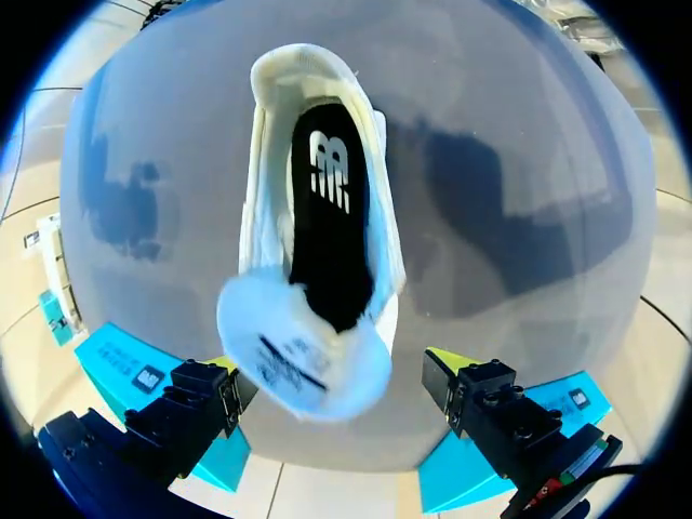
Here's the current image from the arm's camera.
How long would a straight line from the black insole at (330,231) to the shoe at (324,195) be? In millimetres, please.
about 27 millimetres

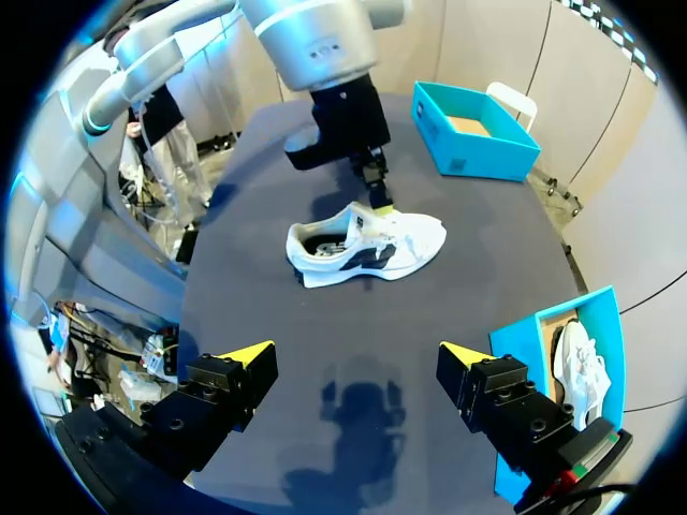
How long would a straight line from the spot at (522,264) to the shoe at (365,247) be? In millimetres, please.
about 377 millimetres

